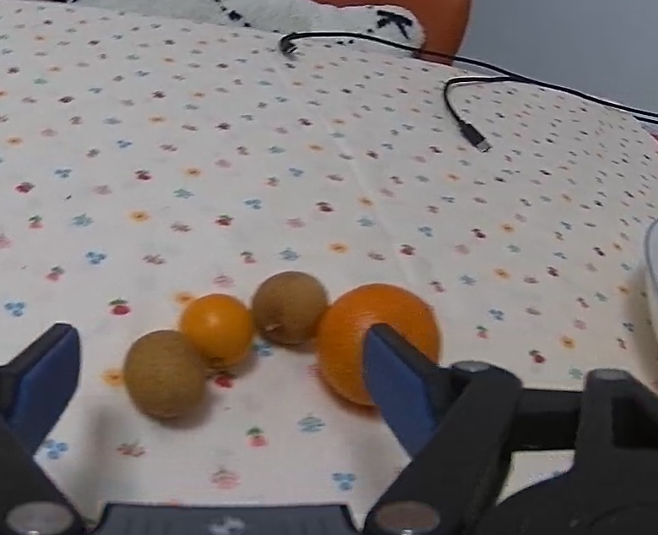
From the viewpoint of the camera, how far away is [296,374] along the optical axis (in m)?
0.218

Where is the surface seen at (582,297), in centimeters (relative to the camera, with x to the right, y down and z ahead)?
(13.4, 1.8, 31.4)

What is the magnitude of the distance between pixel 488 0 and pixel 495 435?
1742 mm

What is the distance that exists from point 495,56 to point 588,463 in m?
1.668

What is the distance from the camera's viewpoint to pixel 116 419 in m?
0.179

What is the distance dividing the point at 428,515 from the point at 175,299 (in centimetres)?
17.4

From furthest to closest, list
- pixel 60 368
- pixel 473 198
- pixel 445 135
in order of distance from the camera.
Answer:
1. pixel 445 135
2. pixel 473 198
3. pixel 60 368

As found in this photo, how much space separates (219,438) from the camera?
18.8cm

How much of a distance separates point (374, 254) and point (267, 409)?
107mm

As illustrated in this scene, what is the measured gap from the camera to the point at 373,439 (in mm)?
207

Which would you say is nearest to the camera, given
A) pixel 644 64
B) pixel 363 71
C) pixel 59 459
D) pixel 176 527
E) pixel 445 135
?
pixel 176 527

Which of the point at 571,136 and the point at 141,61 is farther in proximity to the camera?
the point at 571,136

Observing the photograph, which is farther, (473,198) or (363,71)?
(363,71)

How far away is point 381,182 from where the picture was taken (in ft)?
1.113

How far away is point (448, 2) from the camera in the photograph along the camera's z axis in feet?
2.470

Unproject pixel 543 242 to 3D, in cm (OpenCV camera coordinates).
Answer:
(12.3, -1.1, 34.4)

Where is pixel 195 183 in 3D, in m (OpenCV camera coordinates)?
(-0.062, -0.039, 0.286)

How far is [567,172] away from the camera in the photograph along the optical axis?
43.0cm

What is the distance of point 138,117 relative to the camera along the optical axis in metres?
0.317

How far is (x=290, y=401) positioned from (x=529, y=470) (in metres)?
0.090

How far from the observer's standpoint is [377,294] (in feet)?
0.685

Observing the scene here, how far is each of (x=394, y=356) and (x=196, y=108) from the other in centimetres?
25.4

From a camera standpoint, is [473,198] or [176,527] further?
[473,198]
